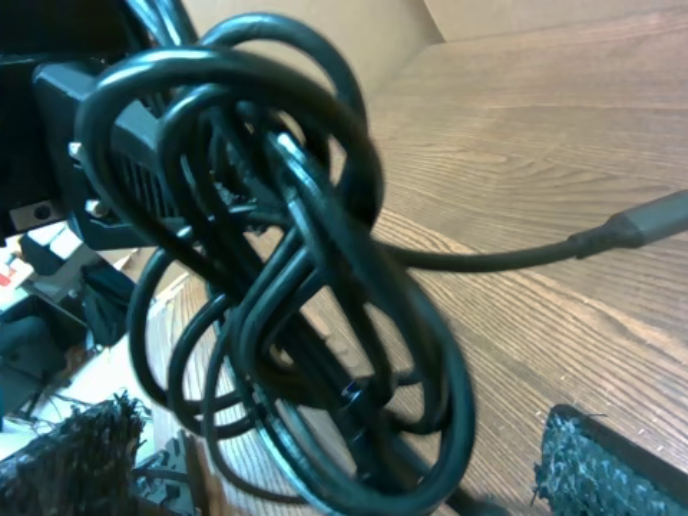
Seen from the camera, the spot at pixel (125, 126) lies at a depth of 12.6 centimetres.
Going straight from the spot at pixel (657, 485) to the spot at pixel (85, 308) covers 382.6 centimetres.
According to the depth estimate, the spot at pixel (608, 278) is 35.4 centimetres from the camera.
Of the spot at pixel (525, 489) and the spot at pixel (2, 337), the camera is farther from the spot at pixel (2, 337).
